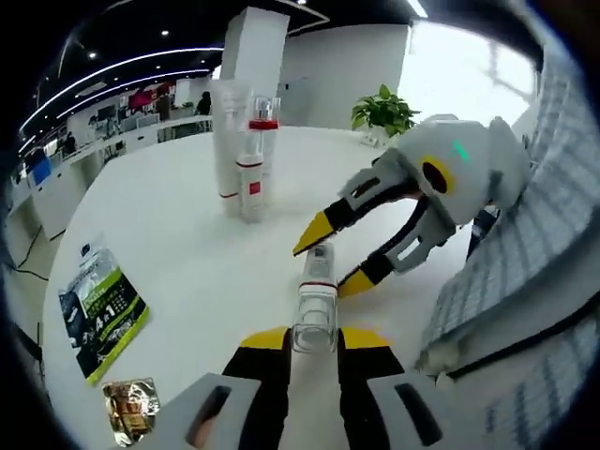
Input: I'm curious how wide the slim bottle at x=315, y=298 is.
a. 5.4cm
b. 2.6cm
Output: b. 2.6cm
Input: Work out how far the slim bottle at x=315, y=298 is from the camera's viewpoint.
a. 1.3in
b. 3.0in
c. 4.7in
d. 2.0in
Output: c. 4.7in
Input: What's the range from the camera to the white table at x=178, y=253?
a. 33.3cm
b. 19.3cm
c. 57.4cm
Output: b. 19.3cm
